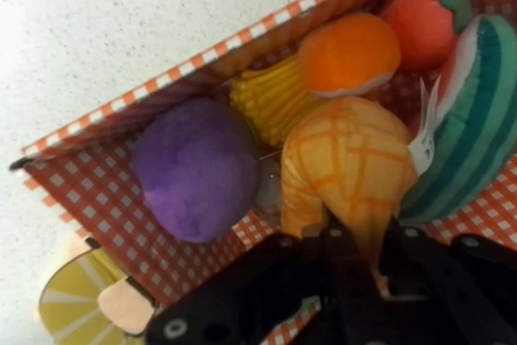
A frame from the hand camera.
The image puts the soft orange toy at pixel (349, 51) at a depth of 0.161 meters.
